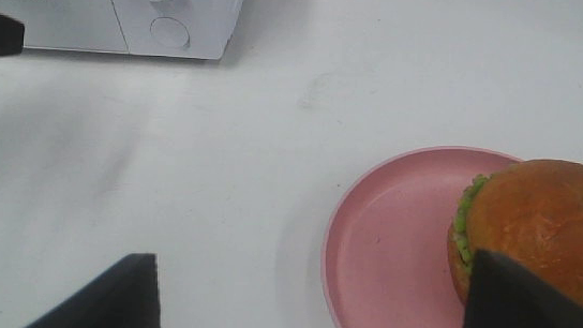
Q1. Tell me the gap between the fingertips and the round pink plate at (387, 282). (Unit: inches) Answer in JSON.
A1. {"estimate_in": 10.6}

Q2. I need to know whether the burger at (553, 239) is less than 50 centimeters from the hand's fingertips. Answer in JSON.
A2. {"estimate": true}

